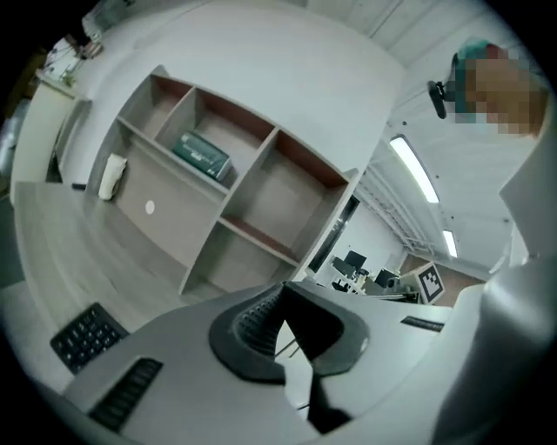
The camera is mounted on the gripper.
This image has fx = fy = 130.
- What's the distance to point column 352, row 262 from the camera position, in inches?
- Approx. 128.9 in.
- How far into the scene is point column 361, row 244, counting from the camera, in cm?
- Approx. 375.0 cm.
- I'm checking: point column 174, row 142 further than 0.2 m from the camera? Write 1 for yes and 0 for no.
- 1
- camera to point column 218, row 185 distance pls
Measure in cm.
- Approx. 30.5 cm.
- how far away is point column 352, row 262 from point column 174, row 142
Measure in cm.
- Approx. 399.2 cm.
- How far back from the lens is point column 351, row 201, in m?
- Approx. 3.766 m.
